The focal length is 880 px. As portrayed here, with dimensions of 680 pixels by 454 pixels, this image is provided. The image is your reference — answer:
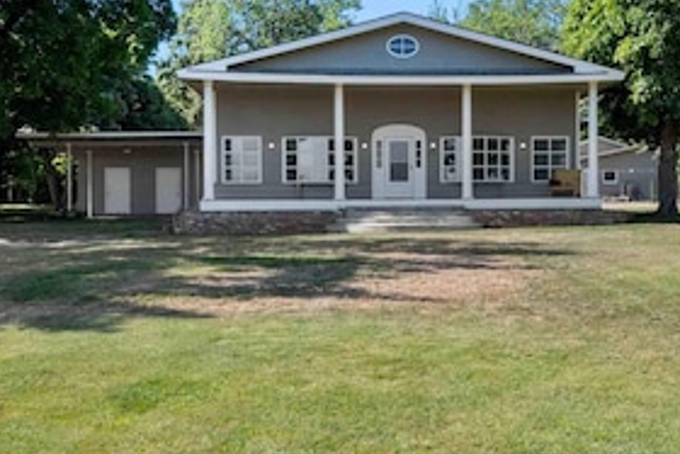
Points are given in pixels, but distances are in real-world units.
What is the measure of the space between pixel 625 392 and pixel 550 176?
18742 mm

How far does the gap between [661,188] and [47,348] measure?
75.4 ft

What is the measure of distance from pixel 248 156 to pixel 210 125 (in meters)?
2.19

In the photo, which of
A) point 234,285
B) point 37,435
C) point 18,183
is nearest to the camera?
point 37,435

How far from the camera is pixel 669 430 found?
4778 millimetres

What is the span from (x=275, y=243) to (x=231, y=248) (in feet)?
4.06

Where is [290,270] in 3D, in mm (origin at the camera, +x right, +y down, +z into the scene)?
(-625, 563, 11437)

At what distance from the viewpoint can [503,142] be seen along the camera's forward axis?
78.0ft

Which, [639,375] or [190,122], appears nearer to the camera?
[639,375]

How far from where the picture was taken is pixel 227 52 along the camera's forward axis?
166ft

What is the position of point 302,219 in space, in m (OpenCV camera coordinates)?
(-0.83, -0.17, 20.15)

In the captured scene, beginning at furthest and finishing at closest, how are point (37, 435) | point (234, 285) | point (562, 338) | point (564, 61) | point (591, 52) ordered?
point (591, 52)
point (564, 61)
point (234, 285)
point (562, 338)
point (37, 435)

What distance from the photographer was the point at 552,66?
2209 centimetres

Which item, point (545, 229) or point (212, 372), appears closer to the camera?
point (212, 372)

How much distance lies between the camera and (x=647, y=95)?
2332 centimetres

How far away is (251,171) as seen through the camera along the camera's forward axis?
77.3ft

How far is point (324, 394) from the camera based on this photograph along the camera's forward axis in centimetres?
548

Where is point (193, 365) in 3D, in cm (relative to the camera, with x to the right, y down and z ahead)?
(-101, 96, 623)

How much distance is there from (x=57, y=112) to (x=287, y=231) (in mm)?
9445

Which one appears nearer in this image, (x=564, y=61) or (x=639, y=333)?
(x=639, y=333)

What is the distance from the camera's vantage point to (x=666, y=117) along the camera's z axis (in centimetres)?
2422

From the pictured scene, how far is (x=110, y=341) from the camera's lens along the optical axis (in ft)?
23.4

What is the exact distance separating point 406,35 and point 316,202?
516cm
